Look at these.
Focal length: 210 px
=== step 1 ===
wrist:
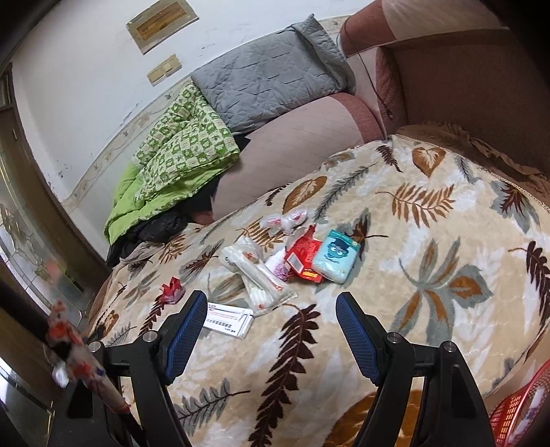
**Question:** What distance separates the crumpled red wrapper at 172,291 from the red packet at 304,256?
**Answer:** 30.1 centimeters

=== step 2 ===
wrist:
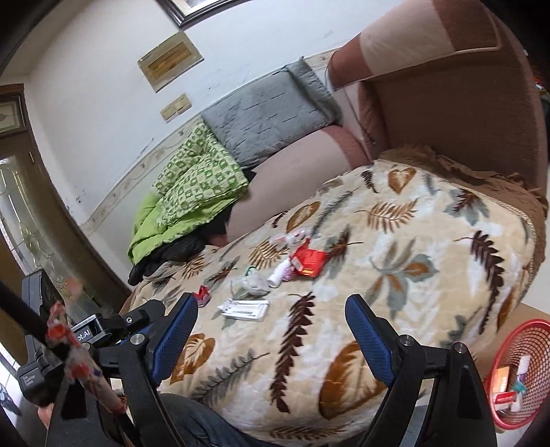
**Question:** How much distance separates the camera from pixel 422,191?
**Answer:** 45.1 centimeters

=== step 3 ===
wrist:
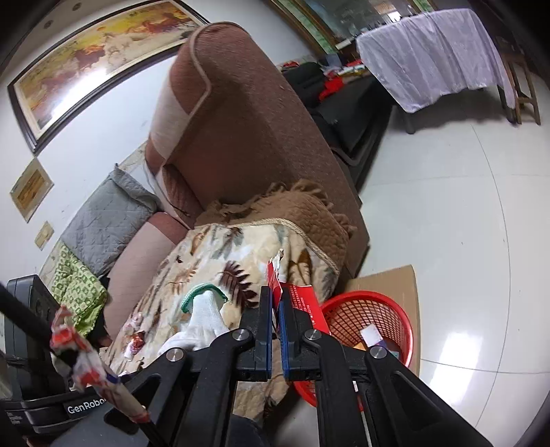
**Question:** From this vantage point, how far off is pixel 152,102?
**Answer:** 109.7 centimeters

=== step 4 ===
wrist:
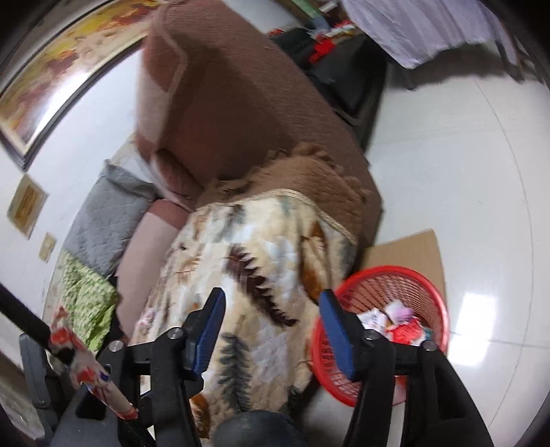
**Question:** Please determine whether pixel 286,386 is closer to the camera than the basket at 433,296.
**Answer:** No

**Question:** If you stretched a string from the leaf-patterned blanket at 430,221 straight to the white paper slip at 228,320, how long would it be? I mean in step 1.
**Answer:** 36.8 centimeters

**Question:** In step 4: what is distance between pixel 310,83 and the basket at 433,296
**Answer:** 53.5 centimeters

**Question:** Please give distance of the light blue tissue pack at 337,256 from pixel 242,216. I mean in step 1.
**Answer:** 39.4 centimeters

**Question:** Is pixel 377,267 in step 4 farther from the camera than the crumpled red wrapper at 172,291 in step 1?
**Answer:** No

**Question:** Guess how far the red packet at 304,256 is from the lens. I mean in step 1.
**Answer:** 32.8 centimeters

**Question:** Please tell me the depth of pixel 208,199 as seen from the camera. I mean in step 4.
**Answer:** 82.2 centimeters

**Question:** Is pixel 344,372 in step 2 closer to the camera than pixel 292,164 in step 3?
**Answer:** Yes

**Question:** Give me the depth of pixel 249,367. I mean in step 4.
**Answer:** 32.8 centimeters

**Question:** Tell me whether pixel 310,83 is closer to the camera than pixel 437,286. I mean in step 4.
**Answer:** No

